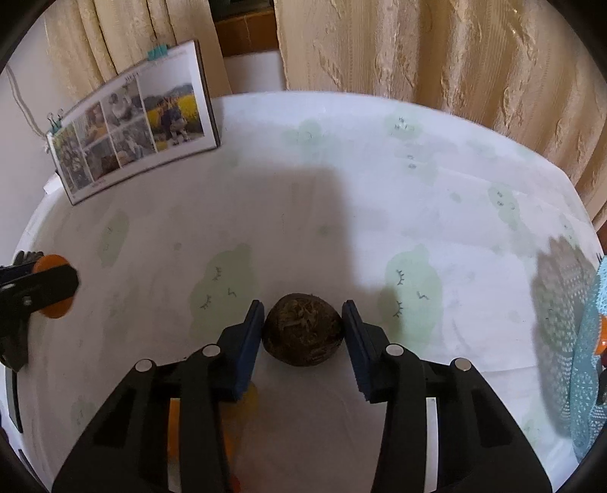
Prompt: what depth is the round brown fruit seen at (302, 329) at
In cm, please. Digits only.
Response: 10.6

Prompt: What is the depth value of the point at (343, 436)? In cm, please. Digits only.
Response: 9.3

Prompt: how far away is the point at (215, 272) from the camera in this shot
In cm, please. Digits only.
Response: 15.4

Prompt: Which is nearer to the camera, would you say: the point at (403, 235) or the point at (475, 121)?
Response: point at (403, 235)

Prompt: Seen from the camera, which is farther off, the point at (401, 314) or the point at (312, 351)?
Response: point at (401, 314)

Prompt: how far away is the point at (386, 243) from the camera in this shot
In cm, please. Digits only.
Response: 15.5

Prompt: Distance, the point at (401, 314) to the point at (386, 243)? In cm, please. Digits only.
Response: 5.1

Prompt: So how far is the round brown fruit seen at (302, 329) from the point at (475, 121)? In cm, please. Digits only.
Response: 61.4

